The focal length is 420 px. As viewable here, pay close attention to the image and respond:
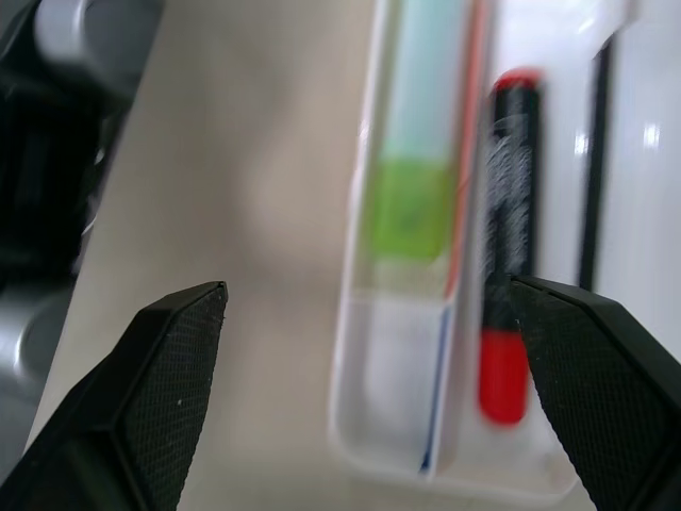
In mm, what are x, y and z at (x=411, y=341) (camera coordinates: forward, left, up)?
(172, -31, -35)

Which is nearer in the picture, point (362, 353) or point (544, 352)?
point (544, 352)

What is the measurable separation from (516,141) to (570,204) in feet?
0.11

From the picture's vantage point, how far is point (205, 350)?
88mm

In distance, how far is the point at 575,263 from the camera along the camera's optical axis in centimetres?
16.3

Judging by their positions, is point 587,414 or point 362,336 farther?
point 362,336

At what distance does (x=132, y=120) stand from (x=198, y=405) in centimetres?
15.6

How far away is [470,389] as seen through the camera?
161mm

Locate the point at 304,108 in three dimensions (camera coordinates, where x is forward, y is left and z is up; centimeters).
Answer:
(18.7, 1.3, 6.5)

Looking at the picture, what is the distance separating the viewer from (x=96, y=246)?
0.623ft

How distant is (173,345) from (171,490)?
0.02 metres

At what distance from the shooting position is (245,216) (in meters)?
0.18

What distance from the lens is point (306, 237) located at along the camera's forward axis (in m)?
0.18

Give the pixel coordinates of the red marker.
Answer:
(510, 267)

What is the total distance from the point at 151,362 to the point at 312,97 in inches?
5.95

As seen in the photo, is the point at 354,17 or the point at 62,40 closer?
the point at 354,17

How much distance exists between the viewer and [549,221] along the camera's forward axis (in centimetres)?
16.6

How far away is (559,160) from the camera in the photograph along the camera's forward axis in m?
0.17
